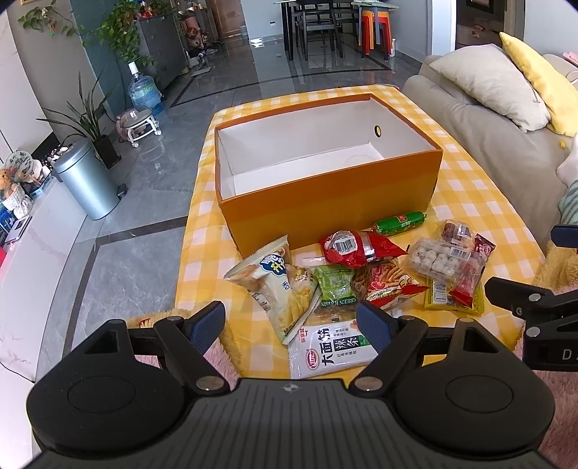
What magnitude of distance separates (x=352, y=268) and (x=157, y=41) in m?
3.11

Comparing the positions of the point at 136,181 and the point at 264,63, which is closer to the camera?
the point at 136,181

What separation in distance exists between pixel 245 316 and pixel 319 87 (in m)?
2.00

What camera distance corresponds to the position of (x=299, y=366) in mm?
270

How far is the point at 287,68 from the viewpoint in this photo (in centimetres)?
231.2

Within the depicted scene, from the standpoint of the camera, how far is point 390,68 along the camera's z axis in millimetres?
2077

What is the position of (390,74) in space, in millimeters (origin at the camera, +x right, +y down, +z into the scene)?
(898, -1515, 1982)

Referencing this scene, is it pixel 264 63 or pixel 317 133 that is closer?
pixel 317 133

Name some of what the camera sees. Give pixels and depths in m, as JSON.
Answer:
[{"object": "green sausage", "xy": [399, 223], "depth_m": 0.359}, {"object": "red bag", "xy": [358, 247], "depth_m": 0.274}, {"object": "white pack", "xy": [331, 352], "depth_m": 0.274}, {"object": "pale chips bag", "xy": [275, 285], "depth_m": 0.285}, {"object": "open orange box", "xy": [332, 206], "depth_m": 0.330}, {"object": "yellow checked table", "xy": [470, 202], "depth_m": 0.386}]

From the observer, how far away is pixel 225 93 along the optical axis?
2.03 meters

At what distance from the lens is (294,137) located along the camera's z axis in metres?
0.47

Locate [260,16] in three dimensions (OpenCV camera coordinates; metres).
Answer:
(-0.507, -3.732, 3.294)

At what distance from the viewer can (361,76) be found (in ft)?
6.44

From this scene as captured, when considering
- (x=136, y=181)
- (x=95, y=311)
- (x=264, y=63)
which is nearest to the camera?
(x=95, y=311)

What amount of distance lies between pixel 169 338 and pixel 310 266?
286 mm

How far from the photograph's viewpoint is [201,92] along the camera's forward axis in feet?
7.25

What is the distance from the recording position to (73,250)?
3.557 ft

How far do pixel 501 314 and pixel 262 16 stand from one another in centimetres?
493.2
